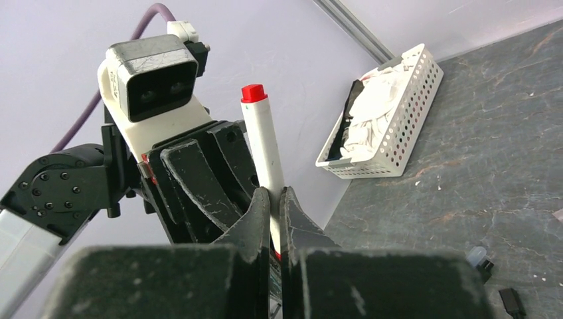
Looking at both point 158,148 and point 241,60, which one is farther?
point 241,60

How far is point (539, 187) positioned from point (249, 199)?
0.364 meters

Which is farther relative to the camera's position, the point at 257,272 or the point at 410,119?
the point at 410,119

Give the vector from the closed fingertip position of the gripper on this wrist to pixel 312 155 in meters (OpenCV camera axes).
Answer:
(0.083, -0.030, 0.573)

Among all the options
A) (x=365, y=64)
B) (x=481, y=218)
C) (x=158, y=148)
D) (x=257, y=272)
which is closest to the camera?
(x=257, y=272)

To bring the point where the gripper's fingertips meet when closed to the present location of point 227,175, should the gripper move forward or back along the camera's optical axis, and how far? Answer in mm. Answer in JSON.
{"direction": "forward", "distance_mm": 35}

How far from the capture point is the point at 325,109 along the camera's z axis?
28.97 inches

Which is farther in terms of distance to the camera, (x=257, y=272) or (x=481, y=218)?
(x=481, y=218)

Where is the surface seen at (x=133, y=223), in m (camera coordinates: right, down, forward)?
(-0.297, 0.128, 0.577)

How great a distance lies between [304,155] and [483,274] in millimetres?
449

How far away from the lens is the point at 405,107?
1.811 feet

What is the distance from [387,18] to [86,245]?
0.807m

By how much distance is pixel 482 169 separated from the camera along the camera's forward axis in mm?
413

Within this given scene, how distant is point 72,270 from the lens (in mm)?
32

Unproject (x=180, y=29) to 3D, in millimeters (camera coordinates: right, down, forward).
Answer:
(-58, -77, 167)

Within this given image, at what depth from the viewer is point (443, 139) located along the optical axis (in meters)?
0.511

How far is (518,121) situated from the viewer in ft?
1.348

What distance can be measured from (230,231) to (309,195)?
64.1cm

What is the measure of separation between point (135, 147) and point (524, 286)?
0.390 m

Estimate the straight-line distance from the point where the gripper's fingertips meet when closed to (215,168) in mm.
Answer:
54

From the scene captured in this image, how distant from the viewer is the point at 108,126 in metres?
0.233

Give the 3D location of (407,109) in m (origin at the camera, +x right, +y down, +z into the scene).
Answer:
(0.249, -0.099, 0.556)

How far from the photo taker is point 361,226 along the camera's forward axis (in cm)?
55.6

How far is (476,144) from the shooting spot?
1.466 feet

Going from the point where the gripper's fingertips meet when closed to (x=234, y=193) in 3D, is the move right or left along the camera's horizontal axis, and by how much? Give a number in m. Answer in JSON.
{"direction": "left", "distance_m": 0.027}

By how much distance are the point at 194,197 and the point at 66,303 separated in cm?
13.8

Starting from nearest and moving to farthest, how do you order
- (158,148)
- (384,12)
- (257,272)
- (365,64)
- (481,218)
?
(257,272) → (158,148) → (481,218) → (384,12) → (365,64)
